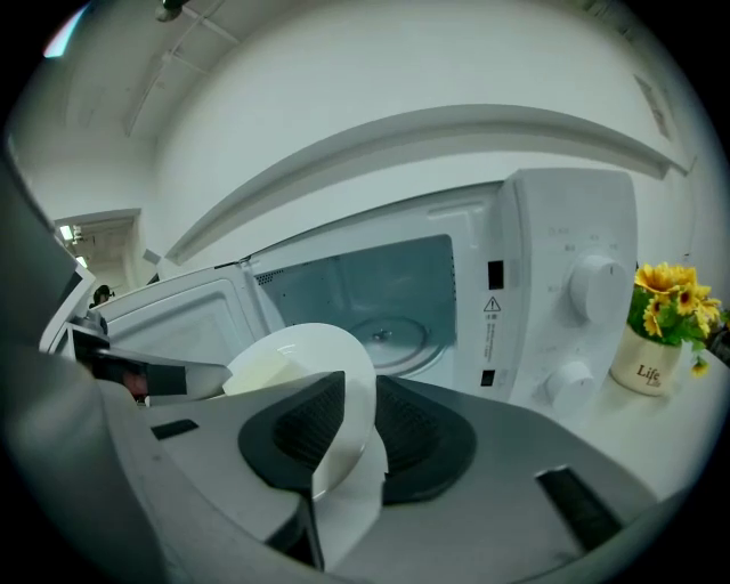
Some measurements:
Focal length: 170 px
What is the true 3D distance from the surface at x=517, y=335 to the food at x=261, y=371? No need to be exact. about 0.20 m
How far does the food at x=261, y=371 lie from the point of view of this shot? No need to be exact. about 0.12 m
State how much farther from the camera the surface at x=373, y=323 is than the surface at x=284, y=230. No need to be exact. about 0.22 m
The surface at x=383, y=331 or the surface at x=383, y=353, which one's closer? the surface at x=383, y=353
